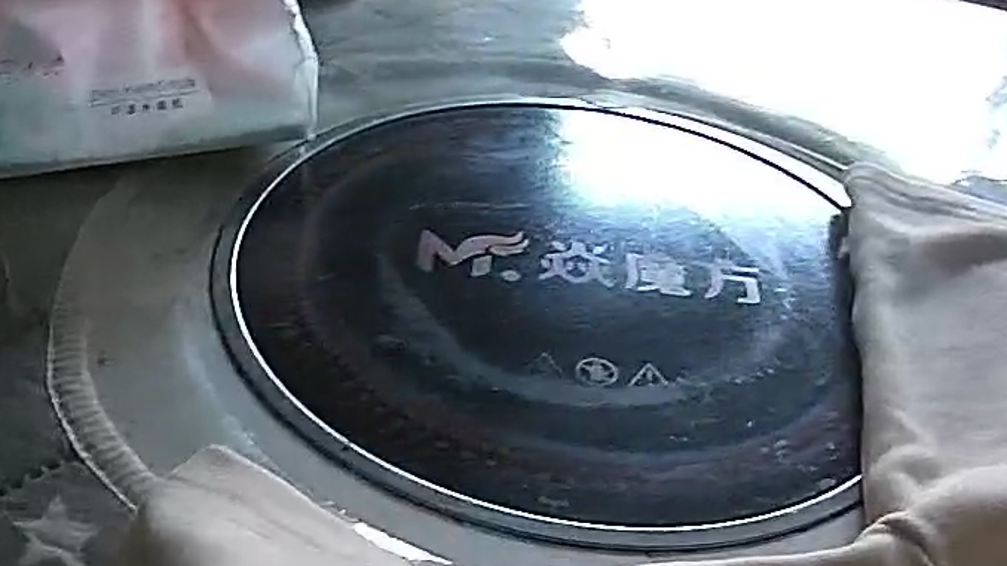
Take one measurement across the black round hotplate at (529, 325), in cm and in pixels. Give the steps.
True size ≈ 19.9 cm
Edge pixels: (222, 325), (848, 325)
Size in the image = 848 - 222 = 626 px
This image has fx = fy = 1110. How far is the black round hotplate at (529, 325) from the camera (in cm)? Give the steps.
Depth = focal length * true size / size in the image = 1110 * 19.9 / 626 = 35.3 cm
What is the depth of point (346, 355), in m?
0.318
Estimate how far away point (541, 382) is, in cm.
31.5
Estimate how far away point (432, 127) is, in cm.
42.8
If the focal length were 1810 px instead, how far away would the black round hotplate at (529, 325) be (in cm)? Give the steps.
Depth = focal length * true size / size in the image = 1810 * 19.9 / 626 = 57.5 cm
